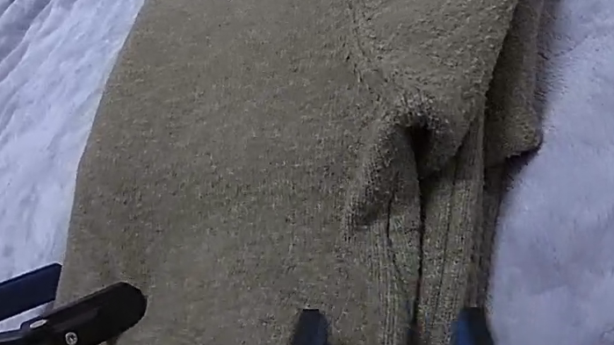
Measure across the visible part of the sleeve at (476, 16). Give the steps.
Real size ~ 6.7 cm
Opposite edges: (356, 27), (544, 11)
Size in the image = sqrt((544 - 356)**2 + (27 - 11)**2) = 189 px
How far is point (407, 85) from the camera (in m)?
0.149
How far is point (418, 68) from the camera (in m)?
0.156
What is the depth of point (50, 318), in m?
0.168
